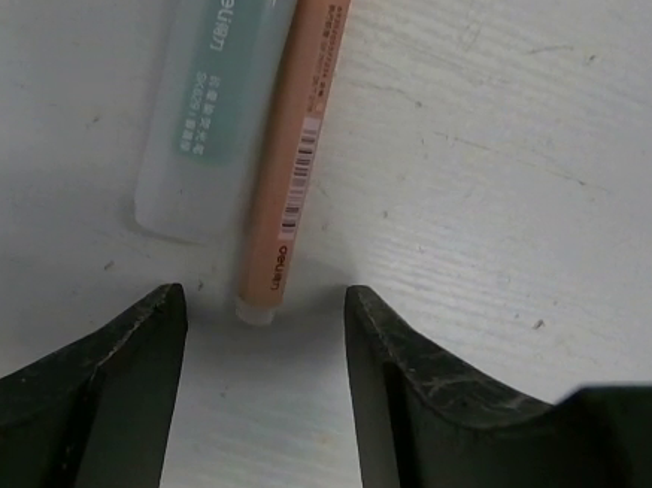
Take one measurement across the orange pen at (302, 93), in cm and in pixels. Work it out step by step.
Actual size ~ 1.2 cm
Endpoints: (276, 87), (327, 99)
Size in the image = sqrt((327 - 276)**2 + (99 - 87)**2) = 52 px
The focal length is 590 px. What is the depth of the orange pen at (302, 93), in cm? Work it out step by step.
Depth = focal length * actual size / size in the image = 590 * 1.2 / 52 = 13.6 cm
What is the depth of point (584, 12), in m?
0.134
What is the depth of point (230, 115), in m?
0.129
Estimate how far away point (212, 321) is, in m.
0.154
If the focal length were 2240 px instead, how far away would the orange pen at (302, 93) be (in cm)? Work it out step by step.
Depth = focal length * actual size / size in the image = 2240 * 1.2 / 52 = 51.7 cm
